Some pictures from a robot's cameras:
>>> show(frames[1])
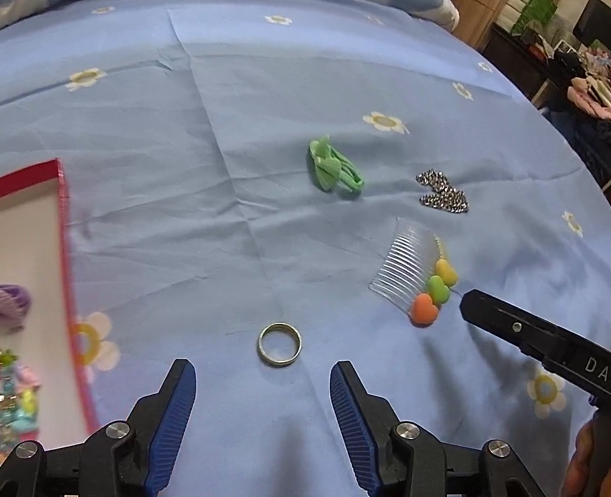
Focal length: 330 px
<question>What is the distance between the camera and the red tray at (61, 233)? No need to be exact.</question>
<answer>15cm, roughly.</answer>
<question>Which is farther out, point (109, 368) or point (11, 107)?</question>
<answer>I think point (11, 107).</answer>
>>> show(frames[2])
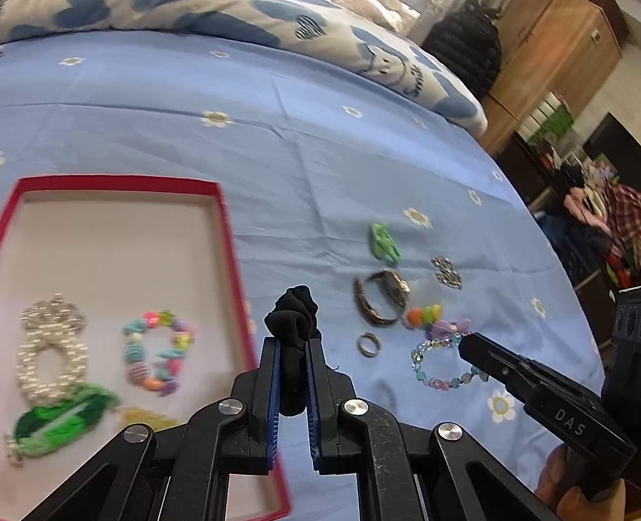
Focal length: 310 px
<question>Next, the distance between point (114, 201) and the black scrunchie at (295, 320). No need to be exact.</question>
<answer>I get 23cm.</answer>
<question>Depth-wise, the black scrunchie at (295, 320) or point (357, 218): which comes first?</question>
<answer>The black scrunchie at (295, 320) is closer.</answer>
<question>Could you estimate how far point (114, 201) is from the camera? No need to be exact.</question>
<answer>24cm, roughly.</answer>
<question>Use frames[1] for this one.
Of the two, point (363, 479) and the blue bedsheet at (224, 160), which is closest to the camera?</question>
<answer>It looks like point (363, 479) is nearer.</answer>
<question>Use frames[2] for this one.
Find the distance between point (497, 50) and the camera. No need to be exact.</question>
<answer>156cm, roughly.</answer>
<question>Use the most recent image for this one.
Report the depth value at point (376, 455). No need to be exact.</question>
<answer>Maybe 6cm.</answer>
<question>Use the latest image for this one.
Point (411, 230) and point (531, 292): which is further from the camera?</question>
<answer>Point (531, 292) is farther.</answer>
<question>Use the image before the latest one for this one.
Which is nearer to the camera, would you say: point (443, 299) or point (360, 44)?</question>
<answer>Looks like point (443, 299).</answer>
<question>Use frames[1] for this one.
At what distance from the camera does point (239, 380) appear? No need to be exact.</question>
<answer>The depth is 15cm.</answer>
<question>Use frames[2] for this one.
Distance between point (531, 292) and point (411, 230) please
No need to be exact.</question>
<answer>Just about 33cm.</answer>
